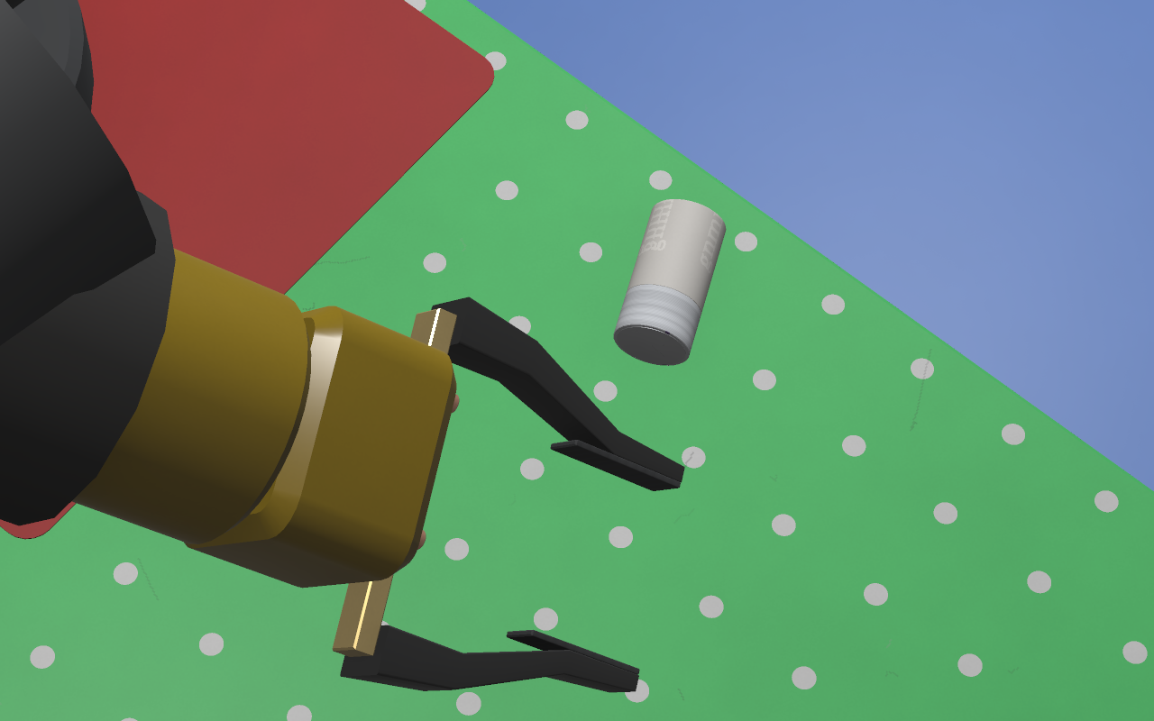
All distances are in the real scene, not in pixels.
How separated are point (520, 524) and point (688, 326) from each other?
85 mm

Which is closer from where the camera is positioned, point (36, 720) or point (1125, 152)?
point (36, 720)

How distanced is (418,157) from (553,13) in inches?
43.31

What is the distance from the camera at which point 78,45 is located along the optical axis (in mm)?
996

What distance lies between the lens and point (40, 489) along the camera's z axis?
64.0 centimetres

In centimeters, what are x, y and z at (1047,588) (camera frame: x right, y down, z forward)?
(15.1, 7.3, 94.6)

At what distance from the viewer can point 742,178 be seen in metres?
2.040

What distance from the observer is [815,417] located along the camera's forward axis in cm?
97.3

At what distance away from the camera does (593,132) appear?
102.2 cm

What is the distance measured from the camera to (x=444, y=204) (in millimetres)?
1008

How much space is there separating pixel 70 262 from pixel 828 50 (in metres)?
1.513

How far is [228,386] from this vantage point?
0.654 meters

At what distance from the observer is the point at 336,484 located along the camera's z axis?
2.200 ft

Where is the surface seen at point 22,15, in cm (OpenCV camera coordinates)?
(-18.8, -11.7, 99.7)

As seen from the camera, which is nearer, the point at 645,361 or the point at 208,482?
the point at 208,482

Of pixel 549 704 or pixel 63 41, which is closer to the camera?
pixel 549 704

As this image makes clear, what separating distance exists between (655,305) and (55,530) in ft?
0.681
